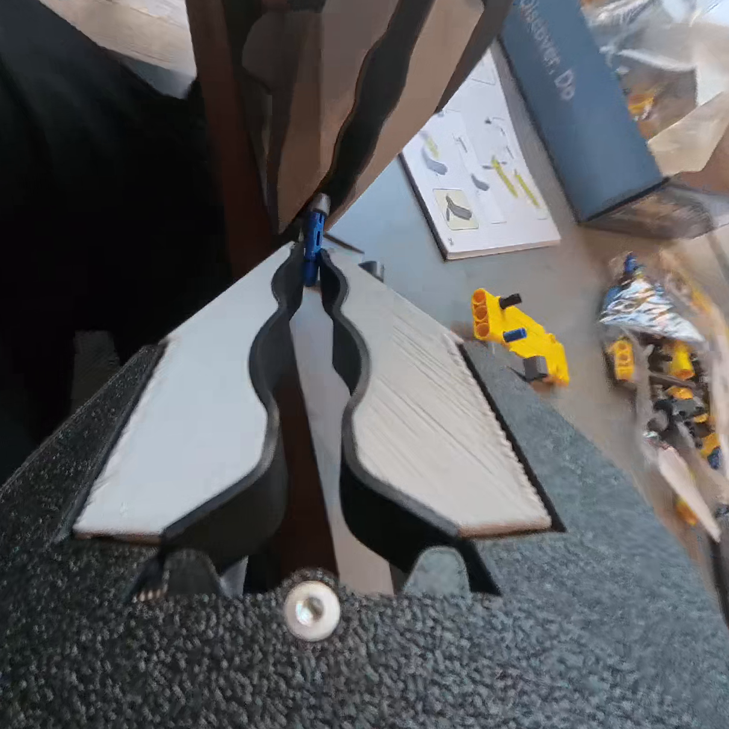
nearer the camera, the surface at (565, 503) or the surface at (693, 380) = the surface at (565, 503)
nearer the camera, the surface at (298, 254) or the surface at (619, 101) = the surface at (298, 254)
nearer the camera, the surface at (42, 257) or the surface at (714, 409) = the surface at (42, 257)
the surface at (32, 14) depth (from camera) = 23 cm
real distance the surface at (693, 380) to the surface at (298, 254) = 28 cm
